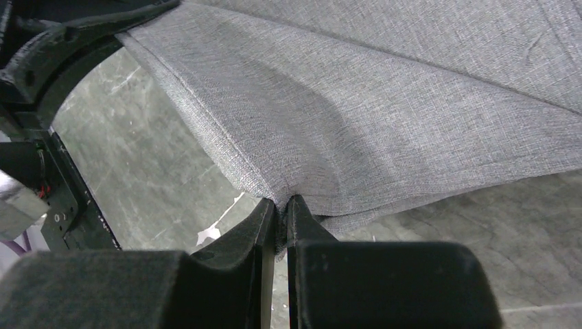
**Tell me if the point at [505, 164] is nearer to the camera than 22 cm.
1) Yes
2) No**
1) Yes

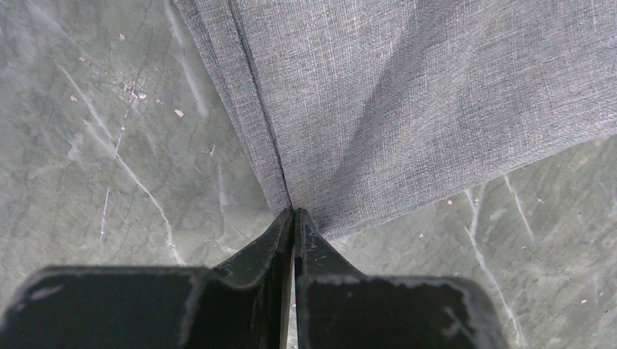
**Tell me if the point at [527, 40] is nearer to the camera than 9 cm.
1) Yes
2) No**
2) No

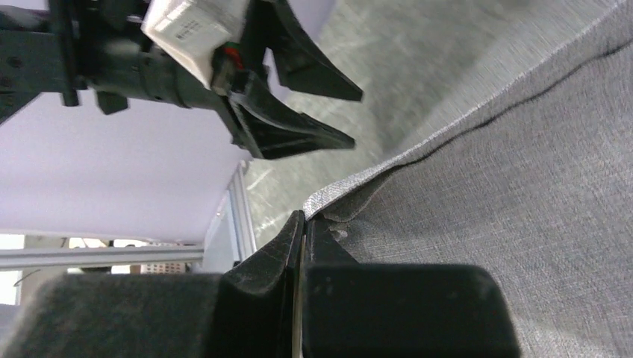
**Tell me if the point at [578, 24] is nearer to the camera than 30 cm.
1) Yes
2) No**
1) Yes

